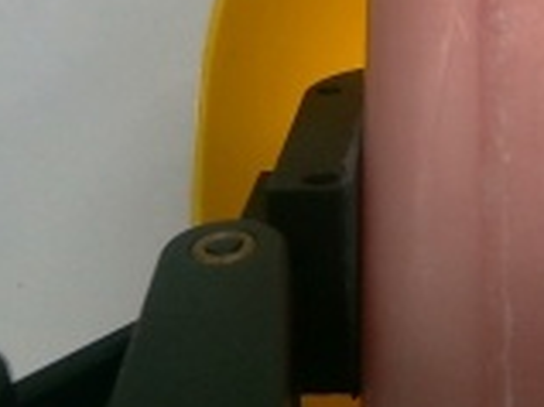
Less than 300 mm from the camera: is that where the point at (x=104, y=179) is? (Y/N) Answer: Y
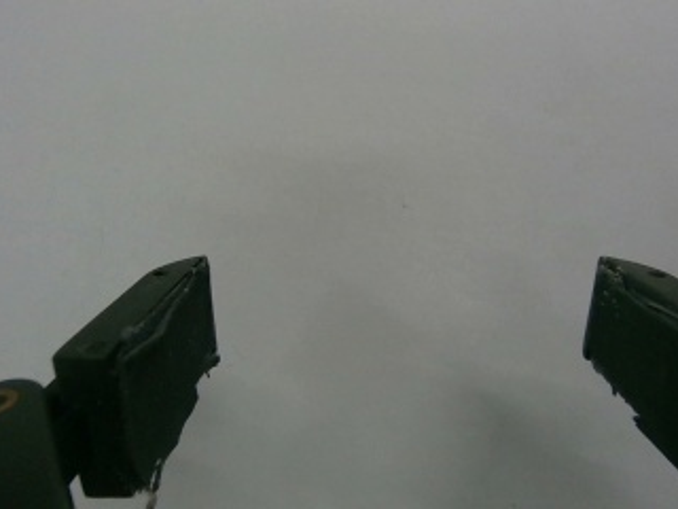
Less than 58 mm from the camera: is that where the point at (x=238, y=408) is? (Y/N) Answer: N
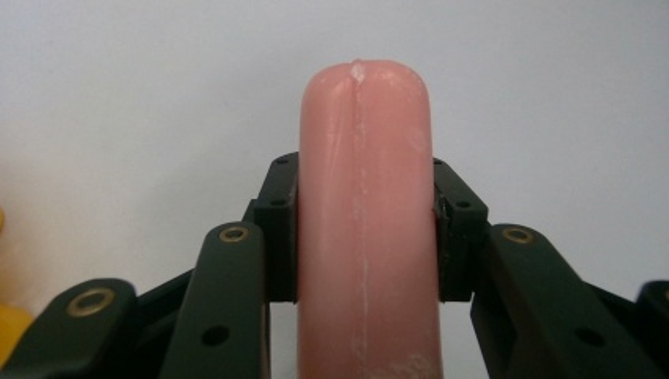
Less than 100 mm from the camera: is that where the point at (x=600, y=206) is? (Y/N) Answer: N
